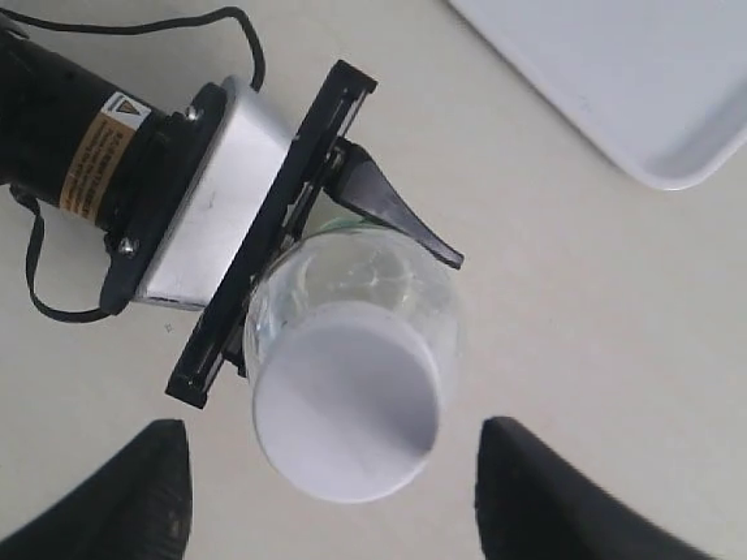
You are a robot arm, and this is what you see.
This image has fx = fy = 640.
how far left or right do the fingers have to go to be in line with the bottle cap at pixel [349, 406] Answer: right 0.3 cm
Tool frame: the bottle cap at pixel [349, 406]'s up/down offset from the tool axis? Answer: up 0.1 cm
